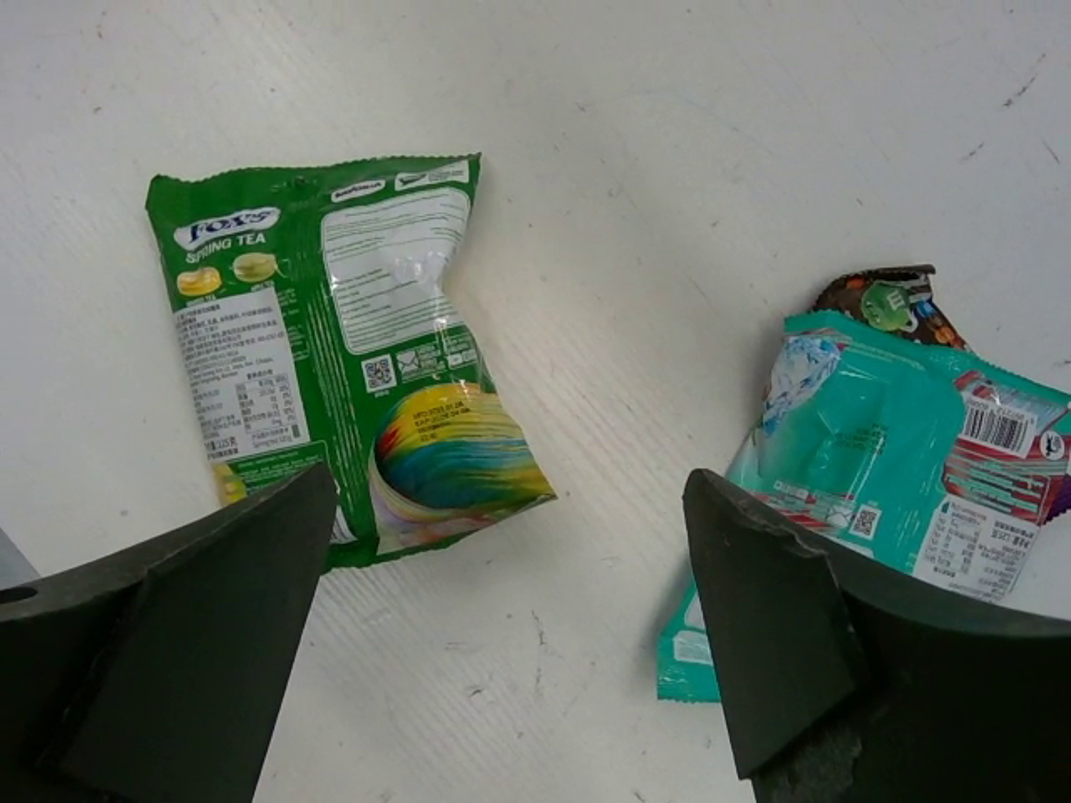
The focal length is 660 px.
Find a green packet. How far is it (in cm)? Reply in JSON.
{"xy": [328, 350], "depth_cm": 24.0}
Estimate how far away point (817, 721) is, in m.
0.082
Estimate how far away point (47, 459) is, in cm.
26.2
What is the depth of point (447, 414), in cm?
23.5
